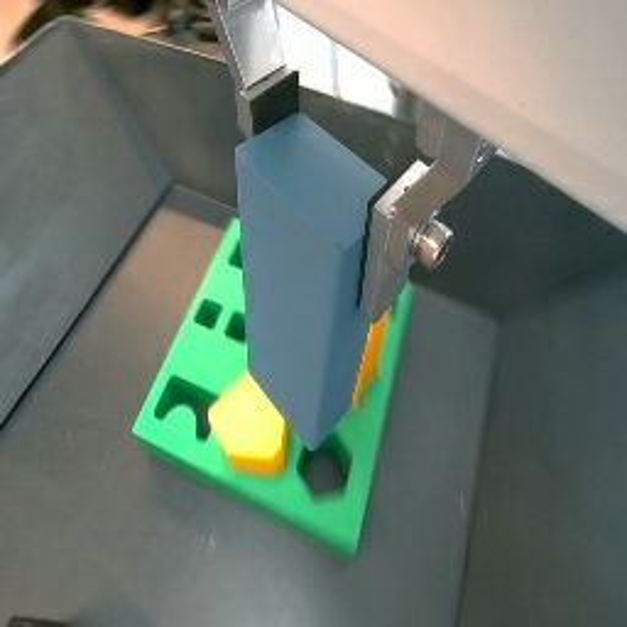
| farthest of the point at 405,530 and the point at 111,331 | The point at 111,331. |
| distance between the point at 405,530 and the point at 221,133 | 43.1 centimetres. |
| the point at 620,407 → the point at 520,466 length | 9.0 centimetres. |
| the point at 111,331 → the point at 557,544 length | 49.9 centimetres. |
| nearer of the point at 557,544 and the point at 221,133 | The point at 557,544. |
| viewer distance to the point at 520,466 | 36.5 centimetres. |
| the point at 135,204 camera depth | 55.0 centimetres. |
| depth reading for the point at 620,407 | 32.4 centimetres. |
